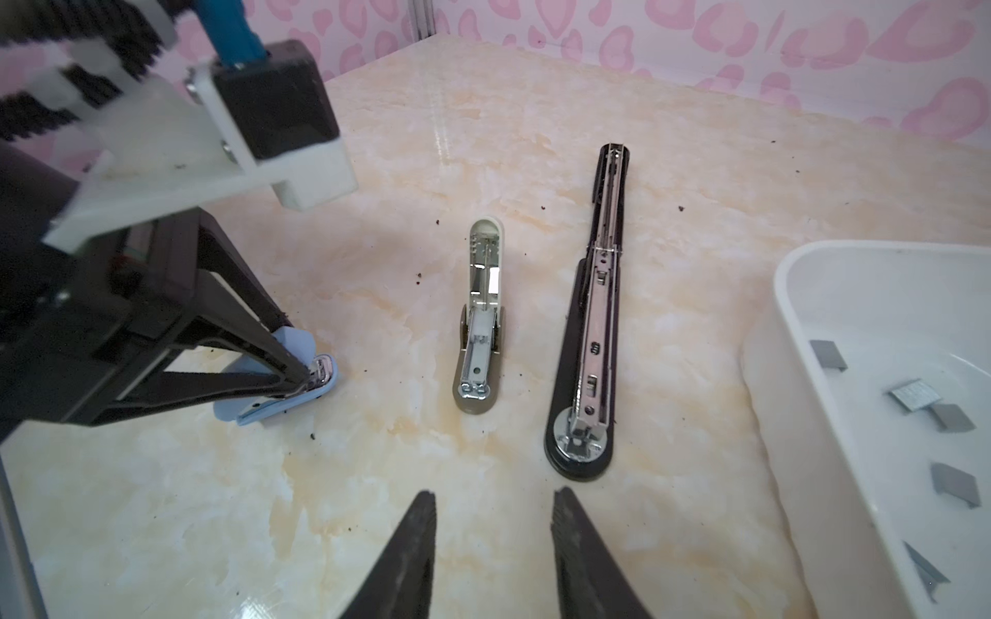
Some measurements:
* **fingertips to the beige stapler at pixel (480, 331):** 13 centimetres.
* **the white tray at pixel (794, 269) forward offset from the fingertips along the tool axis:** 11 centimetres.
* **the long black stapler at pixel (595, 321) axial distance ahead of gripper:** 12 centimetres.
